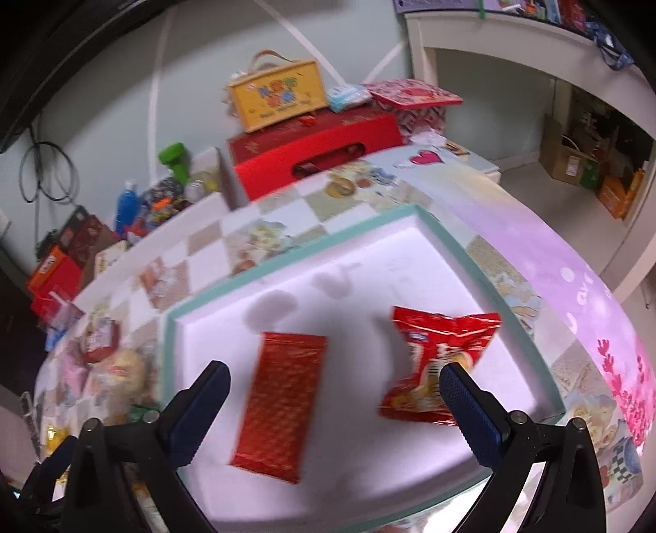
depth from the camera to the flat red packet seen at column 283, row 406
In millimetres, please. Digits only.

169

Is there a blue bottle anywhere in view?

Yes, there is a blue bottle on the left side, among the clutter.

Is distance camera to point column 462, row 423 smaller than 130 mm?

Yes

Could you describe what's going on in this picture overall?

A robot gripper reaches over a table with a colourful patterned cover, where a white tray with a green rim holds a couple of shiny wrapped packets. Around the tray are boxes, bottles and lots of small odds and ends. Behind it are a pale wall with white lines and a white arched piece of furniture.

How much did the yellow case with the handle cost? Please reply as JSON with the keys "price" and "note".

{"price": null, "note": "The photo doesn't show what it cost, so I can't tell."}

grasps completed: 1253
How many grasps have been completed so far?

1253 grasps have been completed so far.

